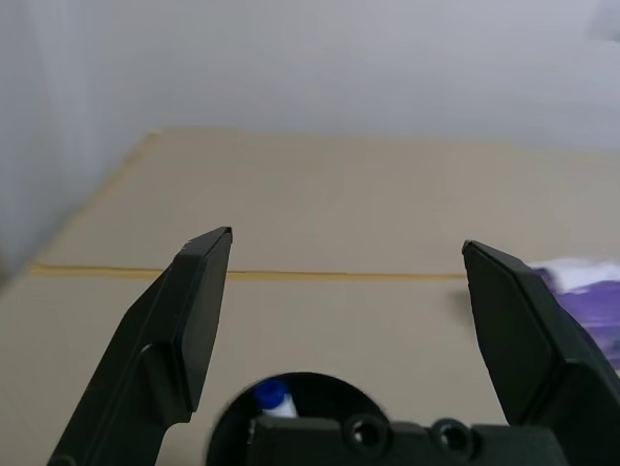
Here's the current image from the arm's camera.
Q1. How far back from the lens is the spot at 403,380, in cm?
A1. 35.6

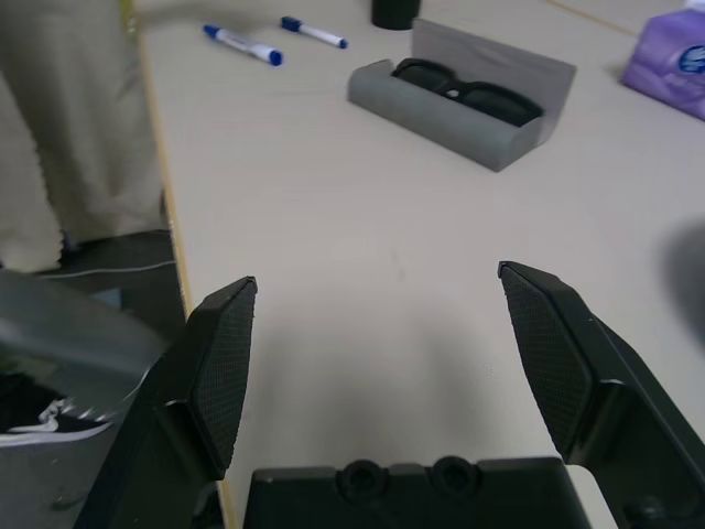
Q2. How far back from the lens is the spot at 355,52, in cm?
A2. 48.0

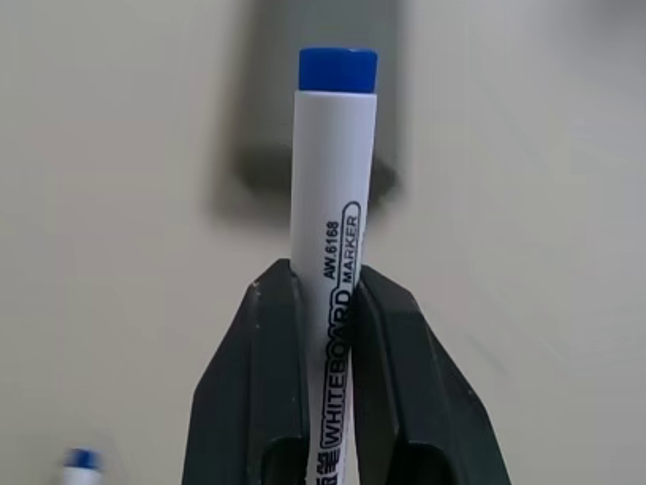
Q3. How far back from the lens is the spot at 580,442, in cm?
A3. 22.5

